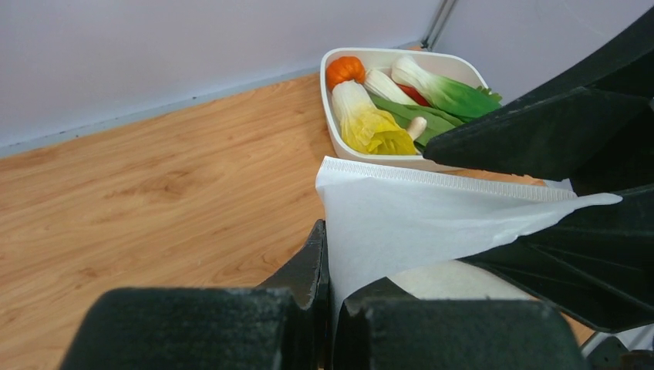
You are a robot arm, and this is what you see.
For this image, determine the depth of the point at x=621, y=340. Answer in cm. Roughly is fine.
56 cm.
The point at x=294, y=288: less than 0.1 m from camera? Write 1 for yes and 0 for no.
1
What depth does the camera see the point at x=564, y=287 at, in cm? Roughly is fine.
13 cm.
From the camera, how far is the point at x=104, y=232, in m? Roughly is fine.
0.49 m.
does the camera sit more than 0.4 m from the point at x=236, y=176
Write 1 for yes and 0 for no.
1
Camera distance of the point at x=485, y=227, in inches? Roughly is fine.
5 in.
